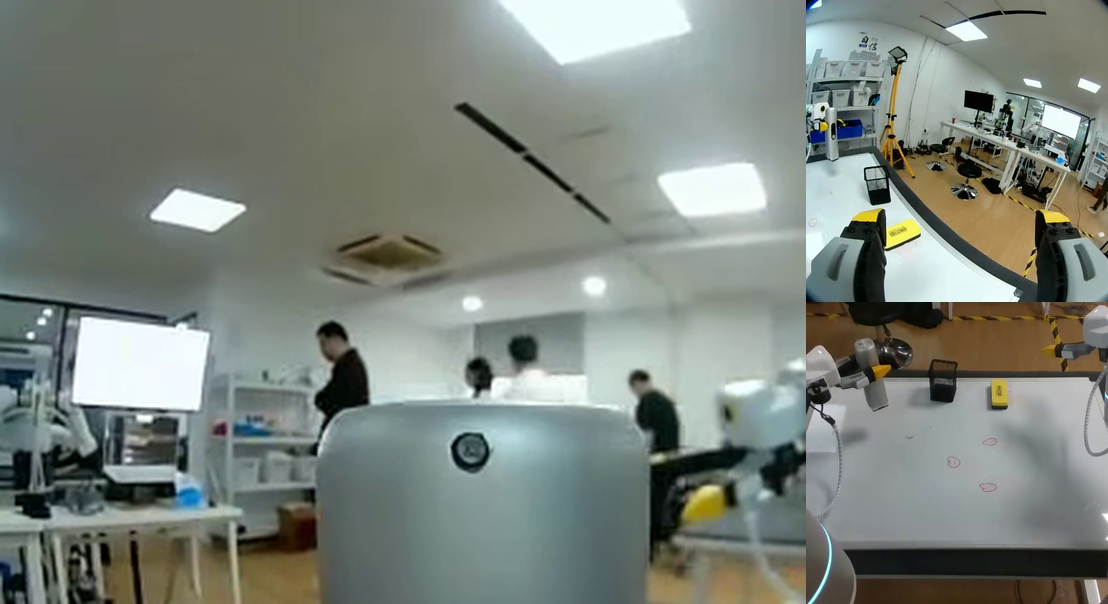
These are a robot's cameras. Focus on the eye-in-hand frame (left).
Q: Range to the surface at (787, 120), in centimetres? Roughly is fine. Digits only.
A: 214
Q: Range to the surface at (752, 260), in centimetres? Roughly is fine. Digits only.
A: 374
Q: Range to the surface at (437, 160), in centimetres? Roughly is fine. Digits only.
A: 315
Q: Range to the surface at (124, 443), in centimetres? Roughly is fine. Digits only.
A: 197
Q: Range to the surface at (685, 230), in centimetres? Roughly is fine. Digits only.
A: 365
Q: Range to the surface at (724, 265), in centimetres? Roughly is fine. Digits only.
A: 394
